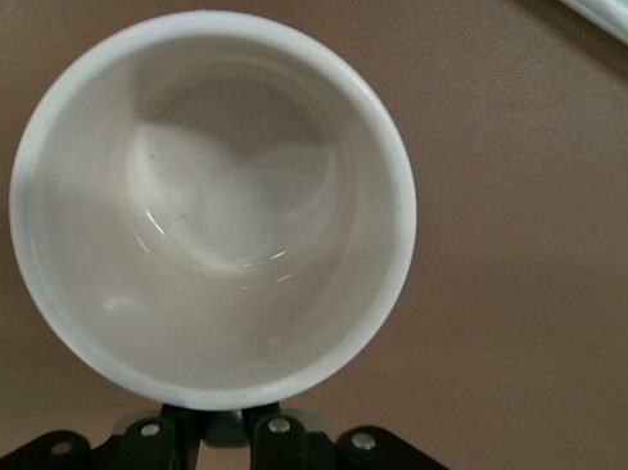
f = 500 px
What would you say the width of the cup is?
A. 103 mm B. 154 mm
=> A
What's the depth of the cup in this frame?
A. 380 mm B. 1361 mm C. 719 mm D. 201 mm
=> D
